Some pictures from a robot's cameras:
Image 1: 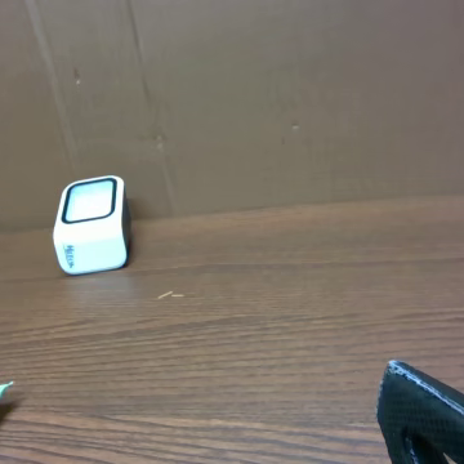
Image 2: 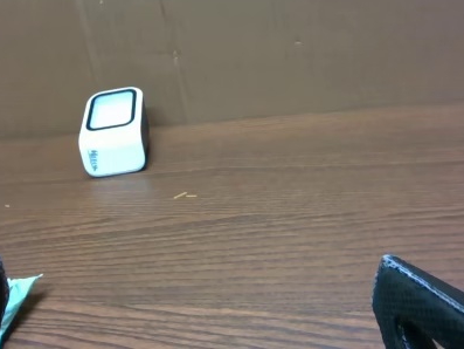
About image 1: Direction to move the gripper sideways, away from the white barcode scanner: right.
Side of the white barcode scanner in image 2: left.
